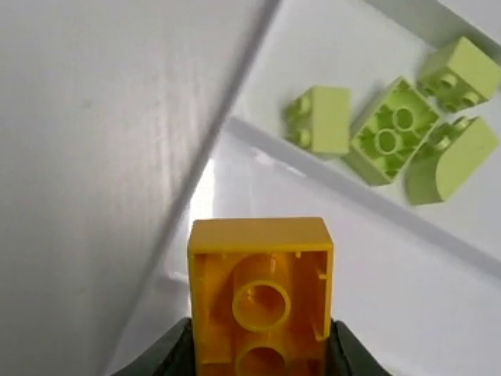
<question>Suppose a sheet of paper hides the photo's right half. Would most of the tray at pixel x=494, y=295 be hidden?
(1) no
(2) yes</question>
<answer>2</answer>
<question>Which way should the gripper move sideways to back away from the curved green brick at pixel x=458, y=147, right or left, from the camera's view?
(1) right
(2) left</question>
<answer>2</answer>
<question>To back off from the curved green brick at pixel x=458, y=147, should the gripper head left or right in the camera's view?
(1) right
(2) left</question>
<answer>2</answer>
